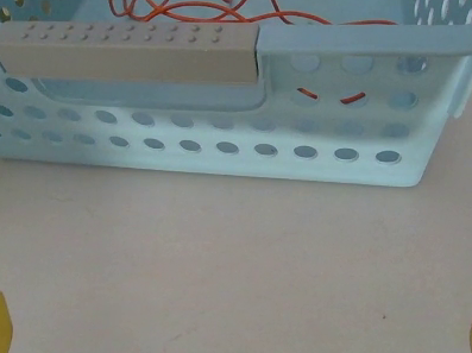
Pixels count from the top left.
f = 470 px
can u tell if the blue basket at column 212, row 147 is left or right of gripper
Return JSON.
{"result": "left"}

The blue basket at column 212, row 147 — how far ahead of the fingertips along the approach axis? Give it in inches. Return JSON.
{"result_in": 3.5}

